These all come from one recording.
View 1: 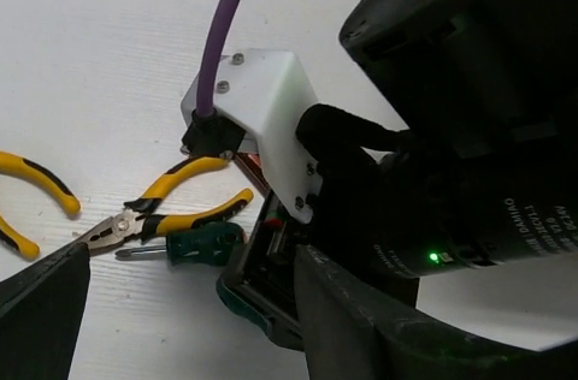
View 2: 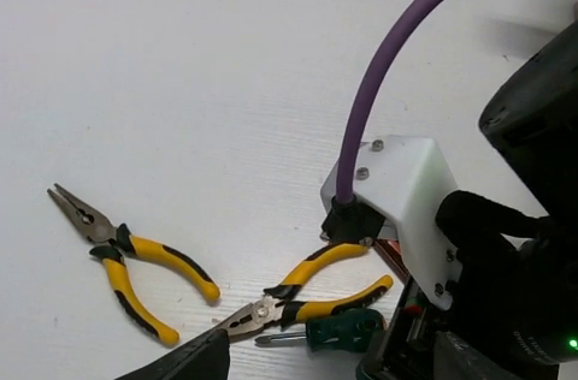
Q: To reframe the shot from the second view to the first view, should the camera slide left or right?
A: Right
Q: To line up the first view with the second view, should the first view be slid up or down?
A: Down
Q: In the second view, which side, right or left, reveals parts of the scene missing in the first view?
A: Left
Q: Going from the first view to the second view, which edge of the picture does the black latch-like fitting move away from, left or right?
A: Left
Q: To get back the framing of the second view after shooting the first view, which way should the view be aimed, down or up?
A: Up
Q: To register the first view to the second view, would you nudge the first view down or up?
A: Down
